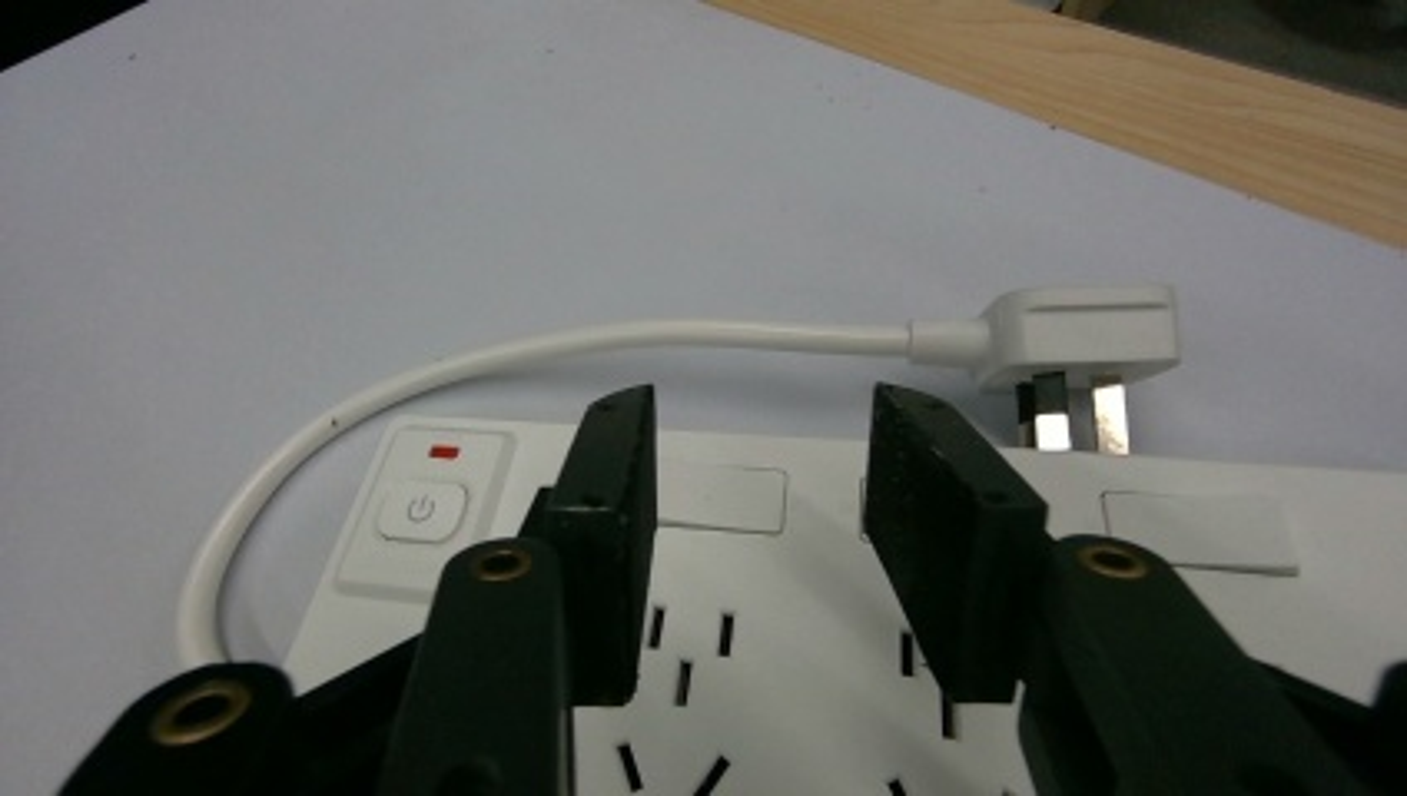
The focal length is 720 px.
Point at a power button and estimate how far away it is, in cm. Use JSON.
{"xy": [423, 505], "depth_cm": 14.8}
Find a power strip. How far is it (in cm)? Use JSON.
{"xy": [788, 701], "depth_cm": 12.1}
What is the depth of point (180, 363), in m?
0.22
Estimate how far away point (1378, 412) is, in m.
0.16
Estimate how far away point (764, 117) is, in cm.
25.2
